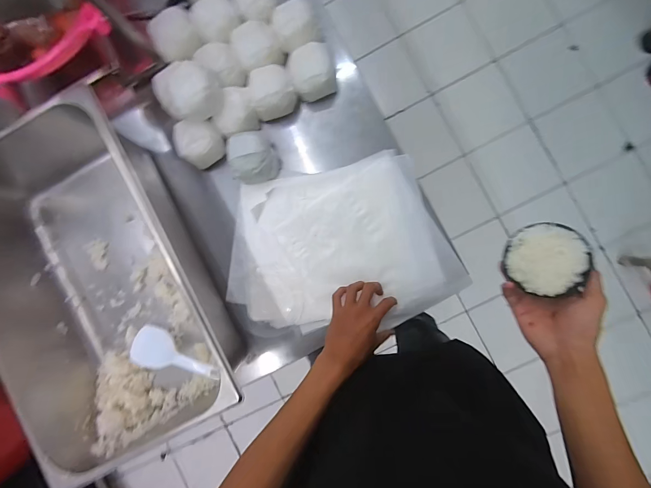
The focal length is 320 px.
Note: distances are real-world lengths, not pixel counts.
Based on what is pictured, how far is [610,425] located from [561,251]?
0.631ft

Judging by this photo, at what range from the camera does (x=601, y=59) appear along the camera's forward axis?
1.321m

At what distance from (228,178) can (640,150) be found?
1.664 m

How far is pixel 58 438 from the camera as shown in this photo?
0.493 meters

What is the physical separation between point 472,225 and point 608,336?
872mm

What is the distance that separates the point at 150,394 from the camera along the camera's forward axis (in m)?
0.582

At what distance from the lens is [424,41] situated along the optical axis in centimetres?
142.1

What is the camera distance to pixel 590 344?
36.8cm

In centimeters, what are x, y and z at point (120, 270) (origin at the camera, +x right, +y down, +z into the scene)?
(-38.8, 5.0, 60.4)

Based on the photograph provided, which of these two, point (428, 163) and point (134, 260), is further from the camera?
point (428, 163)

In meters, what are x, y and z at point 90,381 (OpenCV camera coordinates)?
(-0.422, 0.246, 0.569)

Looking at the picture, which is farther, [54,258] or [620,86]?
[620,86]

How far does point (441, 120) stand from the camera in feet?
4.372

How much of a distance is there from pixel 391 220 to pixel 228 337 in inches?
13.94

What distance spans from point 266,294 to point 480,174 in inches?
46.97

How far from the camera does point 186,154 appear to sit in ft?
1.815

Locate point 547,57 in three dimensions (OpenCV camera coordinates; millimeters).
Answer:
(966, -815, 1385)

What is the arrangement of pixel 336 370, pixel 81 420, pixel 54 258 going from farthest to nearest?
pixel 54 258
pixel 81 420
pixel 336 370

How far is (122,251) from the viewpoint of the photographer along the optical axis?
0.611m

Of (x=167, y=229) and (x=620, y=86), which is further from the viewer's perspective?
(x=620, y=86)

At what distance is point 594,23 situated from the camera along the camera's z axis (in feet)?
4.300

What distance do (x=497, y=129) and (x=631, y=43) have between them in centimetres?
59.0

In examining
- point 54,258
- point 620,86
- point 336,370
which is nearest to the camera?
point 336,370
